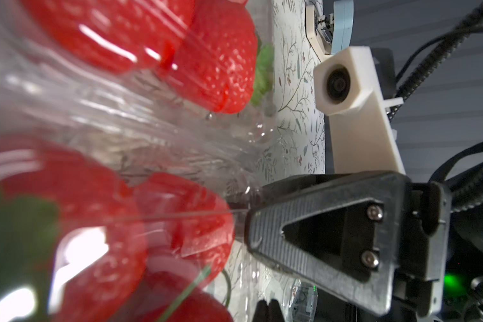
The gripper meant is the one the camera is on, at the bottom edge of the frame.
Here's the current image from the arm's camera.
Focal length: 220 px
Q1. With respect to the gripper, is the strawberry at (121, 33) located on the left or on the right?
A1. Left

